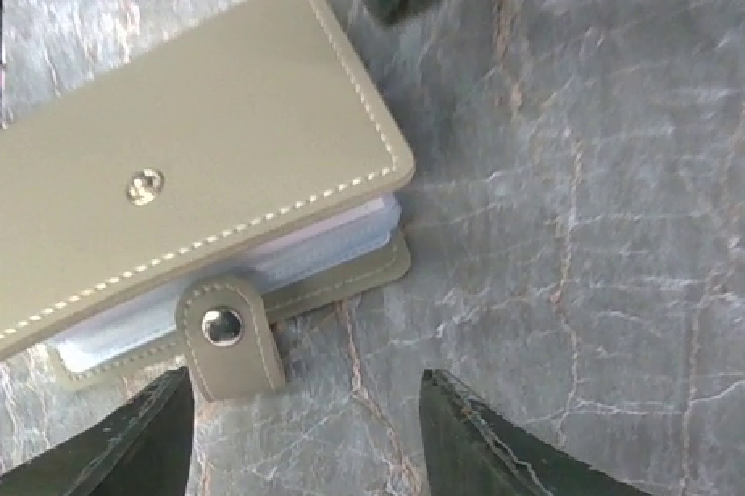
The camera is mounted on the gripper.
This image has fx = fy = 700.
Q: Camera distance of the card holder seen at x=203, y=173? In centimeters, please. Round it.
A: 14 cm
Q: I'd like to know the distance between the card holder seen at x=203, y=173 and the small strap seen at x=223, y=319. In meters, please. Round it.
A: 0.04 m
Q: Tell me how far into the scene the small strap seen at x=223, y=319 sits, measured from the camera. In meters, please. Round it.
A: 0.17 m
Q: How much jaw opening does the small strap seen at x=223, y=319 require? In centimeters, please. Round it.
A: 2 cm
